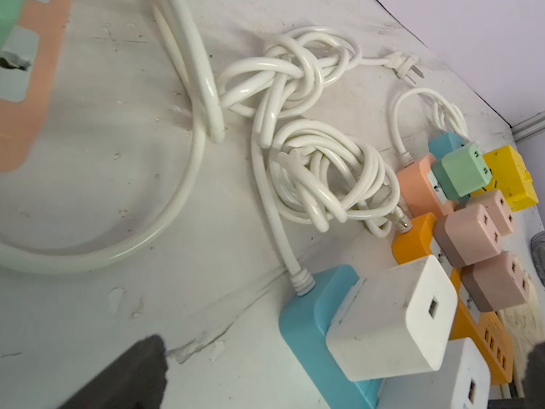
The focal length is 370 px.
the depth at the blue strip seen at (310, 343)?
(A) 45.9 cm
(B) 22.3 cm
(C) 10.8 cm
B
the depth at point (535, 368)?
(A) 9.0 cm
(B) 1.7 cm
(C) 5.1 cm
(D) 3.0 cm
A
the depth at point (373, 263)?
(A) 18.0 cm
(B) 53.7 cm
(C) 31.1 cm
C
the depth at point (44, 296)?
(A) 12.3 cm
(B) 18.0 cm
B
